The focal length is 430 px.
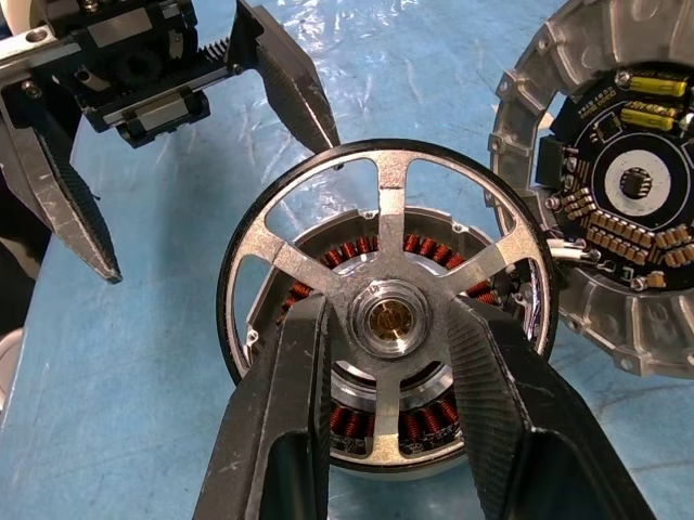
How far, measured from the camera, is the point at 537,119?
0.394 feet

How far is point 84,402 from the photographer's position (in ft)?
0.597

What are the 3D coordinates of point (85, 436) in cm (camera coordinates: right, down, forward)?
(-10.6, 7.1, 17.3)

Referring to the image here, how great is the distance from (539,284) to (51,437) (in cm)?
19.6

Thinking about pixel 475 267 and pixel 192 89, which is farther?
pixel 192 89

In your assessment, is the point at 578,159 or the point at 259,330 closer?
the point at 578,159

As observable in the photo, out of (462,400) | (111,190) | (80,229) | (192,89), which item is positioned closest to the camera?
(462,400)

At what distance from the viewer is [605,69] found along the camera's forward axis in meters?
0.099

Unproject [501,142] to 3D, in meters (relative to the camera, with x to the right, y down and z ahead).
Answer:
(0.048, -0.037, 0.130)

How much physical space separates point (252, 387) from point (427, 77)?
251mm

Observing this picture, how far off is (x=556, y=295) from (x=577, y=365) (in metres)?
0.065

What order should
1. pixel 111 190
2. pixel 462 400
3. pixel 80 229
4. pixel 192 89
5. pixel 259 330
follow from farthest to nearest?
pixel 111 190 > pixel 192 89 > pixel 259 330 > pixel 80 229 > pixel 462 400

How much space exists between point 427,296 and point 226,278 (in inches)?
1.87

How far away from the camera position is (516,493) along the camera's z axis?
0.211 ft

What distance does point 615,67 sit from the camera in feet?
0.320

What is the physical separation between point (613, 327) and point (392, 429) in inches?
2.54

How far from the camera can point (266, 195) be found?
0.326 ft

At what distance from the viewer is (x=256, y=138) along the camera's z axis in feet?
0.864

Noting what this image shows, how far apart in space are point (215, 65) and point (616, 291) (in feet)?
0.516

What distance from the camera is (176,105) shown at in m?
0.165

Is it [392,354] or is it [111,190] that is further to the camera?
[111,190]

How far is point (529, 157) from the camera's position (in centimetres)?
12.5

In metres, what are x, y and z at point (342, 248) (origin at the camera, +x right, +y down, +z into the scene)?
(0.000, -0.005, 0.164)
